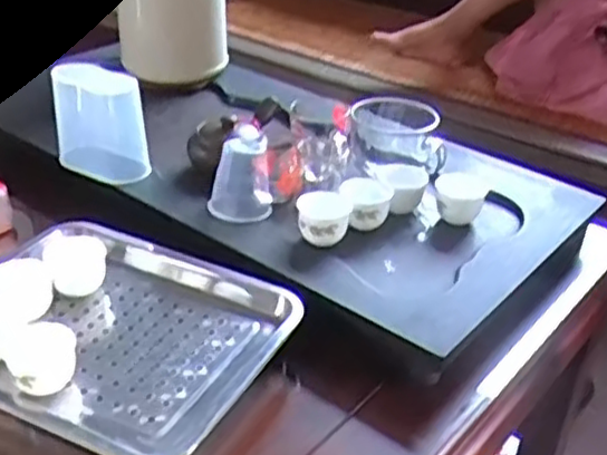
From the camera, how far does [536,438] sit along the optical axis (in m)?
1.097

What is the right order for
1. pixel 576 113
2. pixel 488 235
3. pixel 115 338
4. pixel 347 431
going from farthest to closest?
pixel 576 113 → pixel 488 235 → pixel 115 338 → pixel 347 431

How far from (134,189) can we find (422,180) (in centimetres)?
33.3

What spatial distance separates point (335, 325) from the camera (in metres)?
0.749

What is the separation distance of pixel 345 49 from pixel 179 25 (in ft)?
2.792

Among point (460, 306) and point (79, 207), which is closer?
point (460, 306)

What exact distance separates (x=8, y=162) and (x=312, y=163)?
18.26 inches

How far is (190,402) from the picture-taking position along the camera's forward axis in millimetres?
638

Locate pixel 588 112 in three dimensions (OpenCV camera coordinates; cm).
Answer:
(62.6, -25.4, 170.4)

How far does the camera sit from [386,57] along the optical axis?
1860 millimetres

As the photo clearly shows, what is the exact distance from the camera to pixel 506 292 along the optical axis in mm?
736

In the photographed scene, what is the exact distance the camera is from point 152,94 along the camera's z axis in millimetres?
1163

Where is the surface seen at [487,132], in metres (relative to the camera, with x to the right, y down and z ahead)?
(0.424, -0.220, 1.796)

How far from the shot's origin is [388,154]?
98.9 centimetres

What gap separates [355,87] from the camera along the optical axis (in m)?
1.844

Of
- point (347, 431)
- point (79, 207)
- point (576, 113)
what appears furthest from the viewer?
point (576, 113)

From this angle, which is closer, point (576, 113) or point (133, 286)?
point (133, 286)

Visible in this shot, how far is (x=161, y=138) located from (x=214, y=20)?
9.03 inches

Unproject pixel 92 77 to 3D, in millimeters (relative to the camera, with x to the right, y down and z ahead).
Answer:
(-239, -170, 890)

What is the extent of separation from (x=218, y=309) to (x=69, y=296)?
14.3cm

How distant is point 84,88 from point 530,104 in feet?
3.778

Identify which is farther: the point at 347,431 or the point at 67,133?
the point at 67,133

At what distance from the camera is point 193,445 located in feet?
1.958
